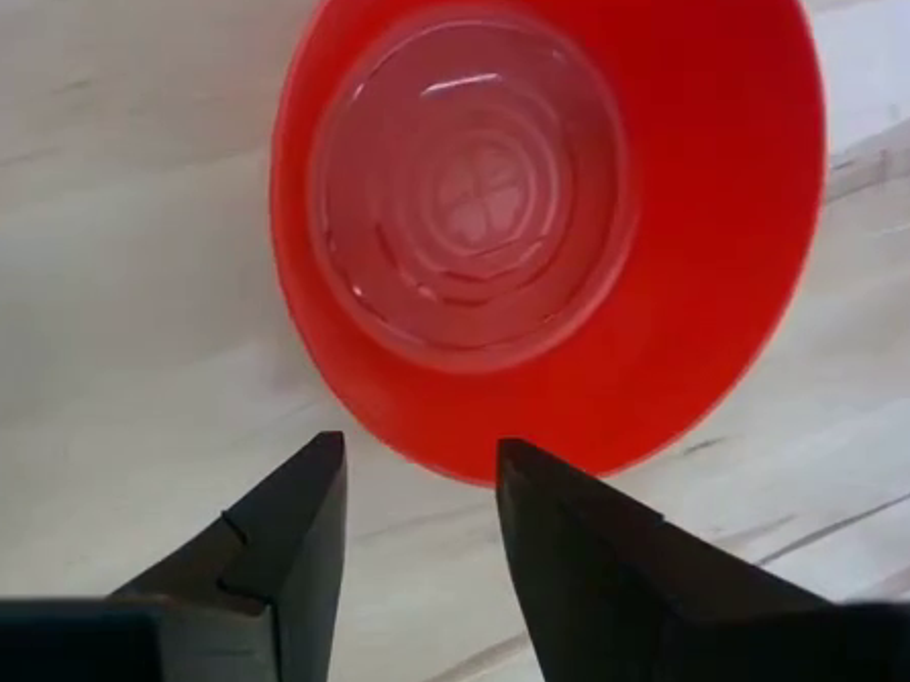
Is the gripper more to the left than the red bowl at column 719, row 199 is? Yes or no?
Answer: yes
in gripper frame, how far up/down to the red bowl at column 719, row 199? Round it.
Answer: 4 cm up
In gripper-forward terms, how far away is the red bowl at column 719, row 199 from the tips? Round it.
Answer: 6 cm
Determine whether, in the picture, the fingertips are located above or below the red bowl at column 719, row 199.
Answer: below
